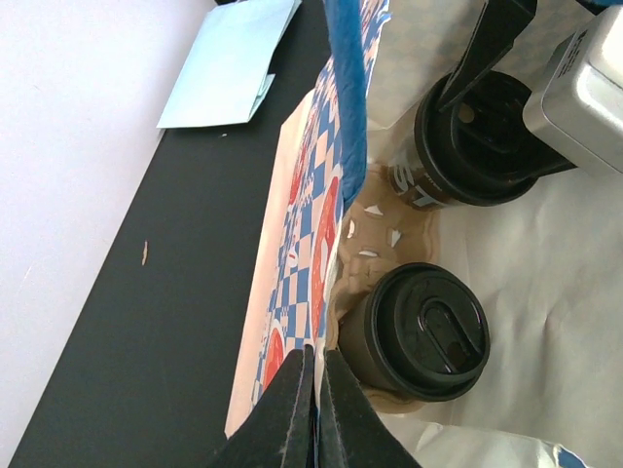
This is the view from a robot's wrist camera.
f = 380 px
the cup near (414, 340) grasp width ... 0.082 m.
the cup near (414, 340) camera range ... 0.231 m.
